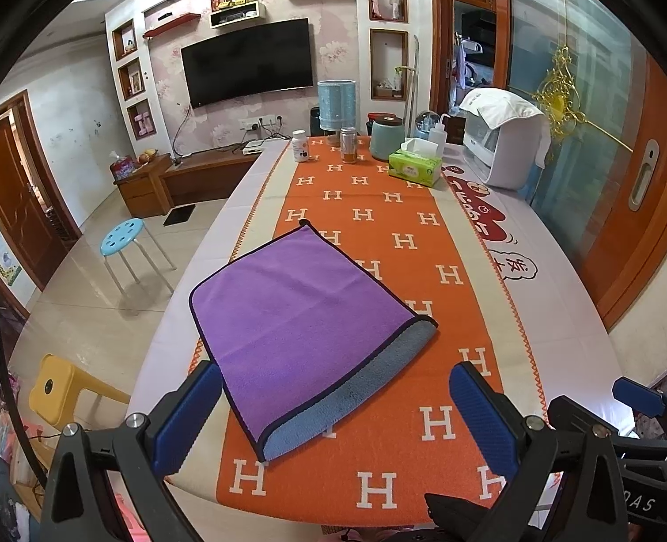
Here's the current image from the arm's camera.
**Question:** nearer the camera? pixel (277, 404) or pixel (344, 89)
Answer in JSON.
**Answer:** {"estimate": "pixel (277, 404)"}

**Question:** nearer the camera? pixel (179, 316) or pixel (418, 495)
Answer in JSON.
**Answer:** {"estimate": "pixel (418, 495)"}

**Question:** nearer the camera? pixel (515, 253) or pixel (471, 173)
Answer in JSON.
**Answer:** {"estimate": "pixel (515, 253)"}

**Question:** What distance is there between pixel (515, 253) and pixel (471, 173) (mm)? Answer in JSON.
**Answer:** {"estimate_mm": 395}

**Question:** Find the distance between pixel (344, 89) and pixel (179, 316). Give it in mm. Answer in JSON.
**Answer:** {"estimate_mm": 833}

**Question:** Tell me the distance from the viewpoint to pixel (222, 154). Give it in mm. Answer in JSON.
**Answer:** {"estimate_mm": 2066}

